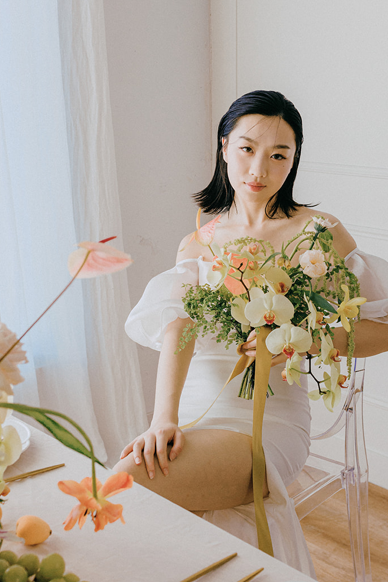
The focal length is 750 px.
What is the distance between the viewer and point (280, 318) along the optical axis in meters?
1.23

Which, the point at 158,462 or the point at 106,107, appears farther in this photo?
the point at 106,107

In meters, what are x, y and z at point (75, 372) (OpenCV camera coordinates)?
(-0.47, 0.32, 2.94)

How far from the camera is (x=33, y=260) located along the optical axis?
9.25 ft

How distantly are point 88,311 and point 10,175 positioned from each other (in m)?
0.61

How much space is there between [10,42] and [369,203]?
1.40 m

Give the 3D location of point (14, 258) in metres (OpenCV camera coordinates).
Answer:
(-0.66, -0.12, 2.75)

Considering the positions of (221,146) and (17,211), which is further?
(17,211)

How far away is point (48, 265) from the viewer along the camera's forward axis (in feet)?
9.33

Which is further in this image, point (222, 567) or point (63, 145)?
point (63, 145)

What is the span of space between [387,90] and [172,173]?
1041 mm

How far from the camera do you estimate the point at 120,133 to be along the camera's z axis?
3.08 m

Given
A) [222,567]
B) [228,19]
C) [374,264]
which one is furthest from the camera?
[228,19]

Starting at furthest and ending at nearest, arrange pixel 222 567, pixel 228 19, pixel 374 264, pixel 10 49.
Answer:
pixel 228 19, pixel 10 49, pixel 374 264, pixel 222 567

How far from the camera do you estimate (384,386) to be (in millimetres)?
2758

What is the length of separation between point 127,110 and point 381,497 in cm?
182

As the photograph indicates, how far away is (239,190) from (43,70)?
1.18 metres

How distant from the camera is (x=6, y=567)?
2.80ft

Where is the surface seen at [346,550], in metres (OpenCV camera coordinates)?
(0.49, 0.84, 2.42)

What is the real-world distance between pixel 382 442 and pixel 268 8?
1732 millimetres

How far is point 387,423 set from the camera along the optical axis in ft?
9.09

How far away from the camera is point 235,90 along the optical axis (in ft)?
10.5

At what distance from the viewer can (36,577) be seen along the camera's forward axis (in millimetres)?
871
